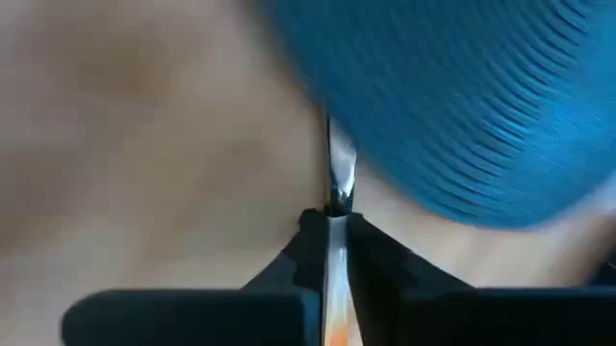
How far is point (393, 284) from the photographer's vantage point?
0.062 m

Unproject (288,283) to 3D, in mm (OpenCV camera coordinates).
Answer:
(-4, 21, 61)

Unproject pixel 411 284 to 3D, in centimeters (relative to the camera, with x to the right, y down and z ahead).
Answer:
(2.0, 2.1, 6.0)

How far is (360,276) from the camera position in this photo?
0.278 ft

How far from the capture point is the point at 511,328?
0.115 feet

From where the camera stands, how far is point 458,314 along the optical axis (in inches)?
1.57

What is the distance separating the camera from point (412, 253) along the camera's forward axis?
74mm

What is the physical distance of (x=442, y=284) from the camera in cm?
6.1

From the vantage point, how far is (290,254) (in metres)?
0.074

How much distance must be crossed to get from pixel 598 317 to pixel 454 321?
0.015 metres

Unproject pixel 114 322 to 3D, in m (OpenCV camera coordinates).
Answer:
(-0.022, 0.017, 0.035)

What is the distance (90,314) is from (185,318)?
10mm

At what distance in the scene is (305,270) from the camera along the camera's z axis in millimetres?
66

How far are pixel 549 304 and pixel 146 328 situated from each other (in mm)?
45

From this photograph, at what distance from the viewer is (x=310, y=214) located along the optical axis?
0.100 meters
